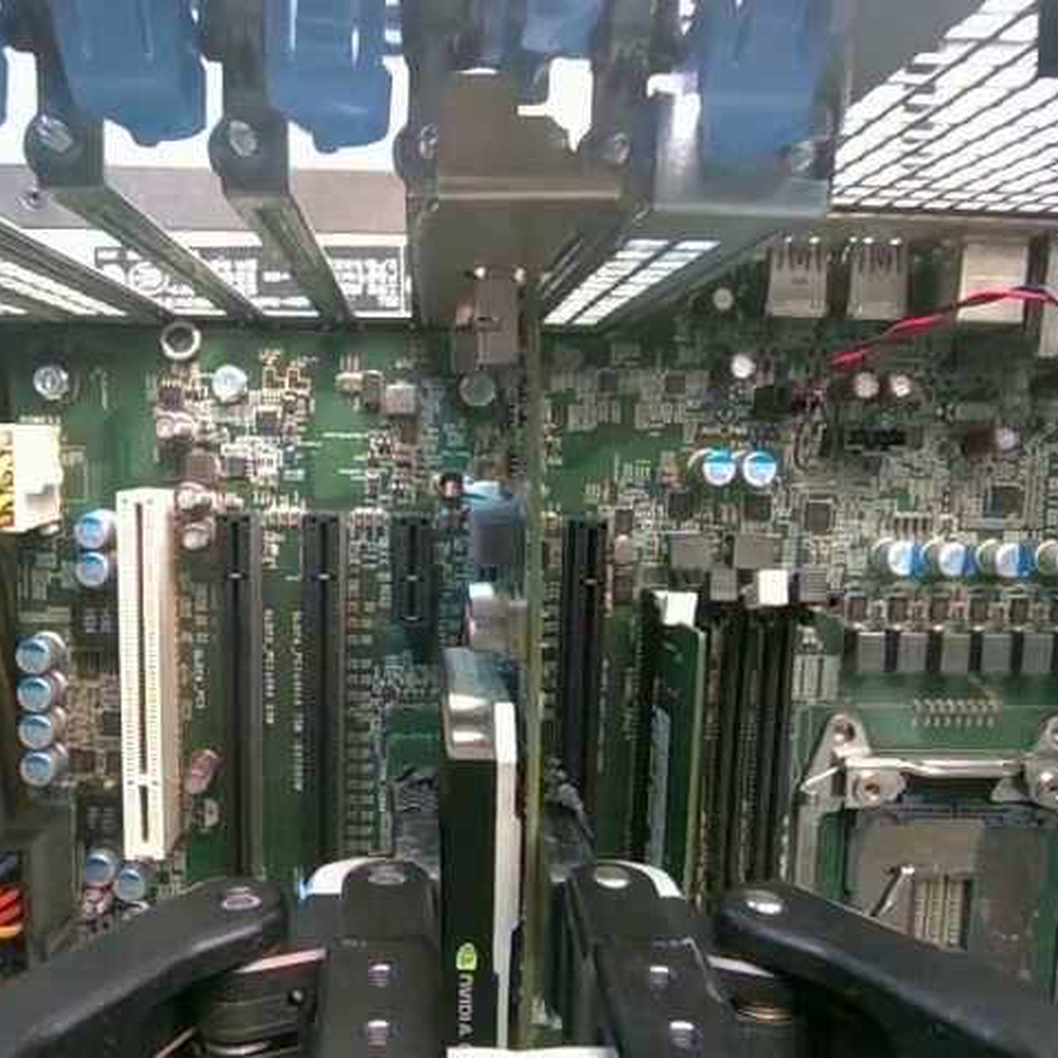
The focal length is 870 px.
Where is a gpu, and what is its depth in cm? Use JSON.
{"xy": [479, 763], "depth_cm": 13.1}
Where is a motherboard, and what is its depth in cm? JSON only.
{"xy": [285, 397], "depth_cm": 20.5}
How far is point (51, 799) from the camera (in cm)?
21.1
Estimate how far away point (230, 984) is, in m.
0.092
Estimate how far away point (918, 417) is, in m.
0.207
